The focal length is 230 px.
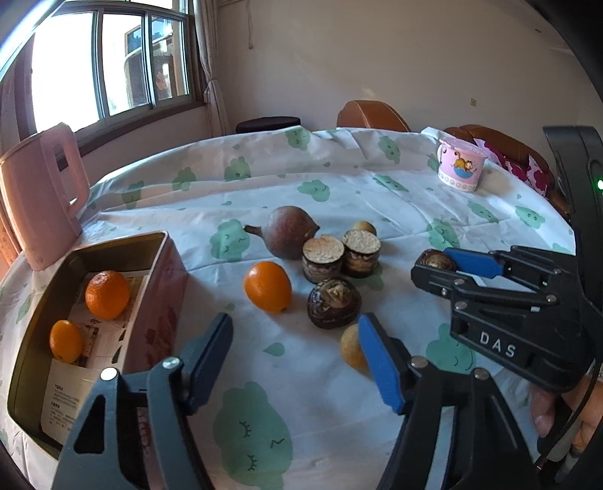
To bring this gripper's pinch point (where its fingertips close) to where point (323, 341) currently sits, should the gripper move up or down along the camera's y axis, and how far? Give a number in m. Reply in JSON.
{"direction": "down", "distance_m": 0.022}

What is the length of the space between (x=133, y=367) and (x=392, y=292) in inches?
7.52

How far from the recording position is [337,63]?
1.663 metres

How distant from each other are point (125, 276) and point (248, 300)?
143 mm

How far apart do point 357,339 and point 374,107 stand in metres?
1.507

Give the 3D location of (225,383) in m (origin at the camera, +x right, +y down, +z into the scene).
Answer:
(-0.044, 0.079, 0.125)

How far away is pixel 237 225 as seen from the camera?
0.250 meters

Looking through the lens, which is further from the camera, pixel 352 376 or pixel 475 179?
pixel 475 179

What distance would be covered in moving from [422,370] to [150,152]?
175.8 centimetres

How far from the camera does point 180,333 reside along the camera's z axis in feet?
0.504

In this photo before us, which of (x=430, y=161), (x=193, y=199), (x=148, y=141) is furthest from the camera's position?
(x=148, y=141)

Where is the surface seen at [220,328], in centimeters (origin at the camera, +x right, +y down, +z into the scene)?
(-3.3, 3.1, 9.5)

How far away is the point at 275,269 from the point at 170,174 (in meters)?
0.302

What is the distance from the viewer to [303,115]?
6.795ft

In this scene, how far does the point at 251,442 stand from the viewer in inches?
3.81

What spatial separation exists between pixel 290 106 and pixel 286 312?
245.3 centimetres

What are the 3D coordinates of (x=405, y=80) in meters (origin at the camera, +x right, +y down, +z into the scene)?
(1.144, -1.846, 1.648)

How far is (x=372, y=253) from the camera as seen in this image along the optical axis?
0.174 meters

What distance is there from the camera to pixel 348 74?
1729 millimetres

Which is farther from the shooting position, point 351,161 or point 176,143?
point 176,143

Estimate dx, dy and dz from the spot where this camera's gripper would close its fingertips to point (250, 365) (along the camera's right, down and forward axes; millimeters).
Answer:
(-29, 34, 5)

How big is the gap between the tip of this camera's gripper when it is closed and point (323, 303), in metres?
0.028

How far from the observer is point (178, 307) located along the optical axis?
16.7 centimetres

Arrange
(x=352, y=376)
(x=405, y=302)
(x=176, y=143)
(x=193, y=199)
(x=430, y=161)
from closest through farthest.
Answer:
1. (x=352, y=376)
2. (x=405, y=302)
3. (x=193, y=199)
4. (x=430, y=161)
5. (x=176, y=143)

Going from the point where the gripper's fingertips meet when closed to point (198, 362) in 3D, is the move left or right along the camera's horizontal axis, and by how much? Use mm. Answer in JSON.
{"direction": "left", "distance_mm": 34}

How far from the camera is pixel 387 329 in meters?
0.152
